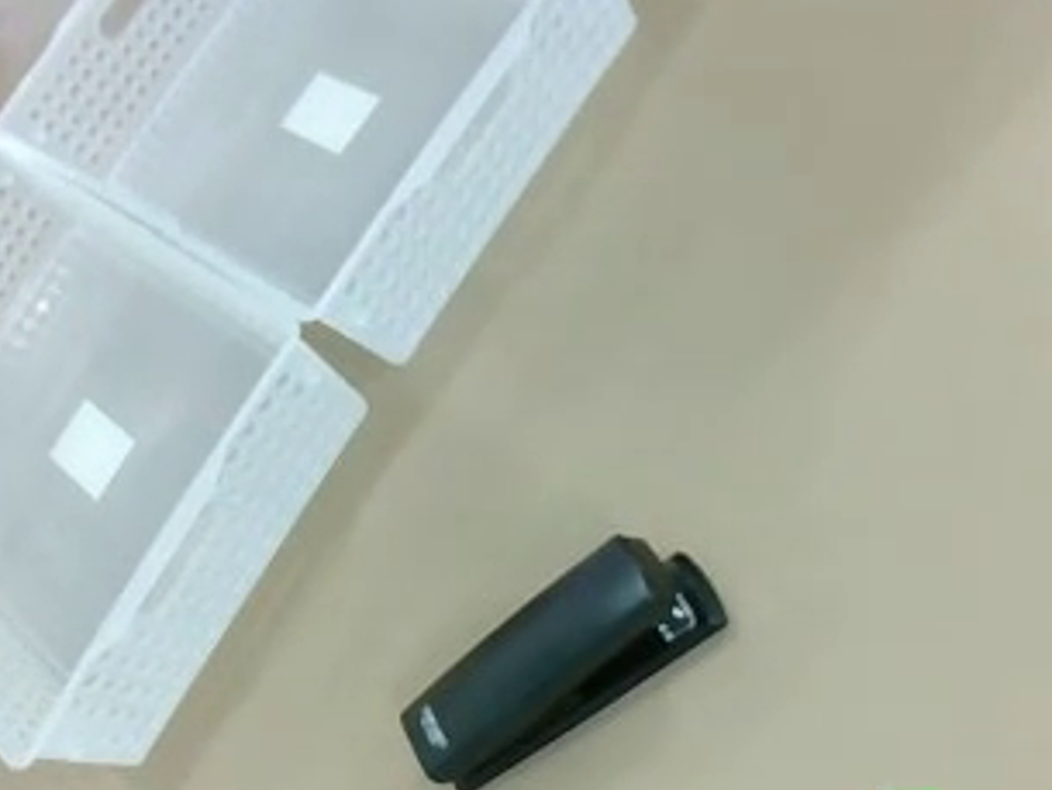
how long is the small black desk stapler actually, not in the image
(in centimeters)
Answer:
11.9 cm
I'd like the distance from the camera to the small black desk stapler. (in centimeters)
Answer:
41.6 cm
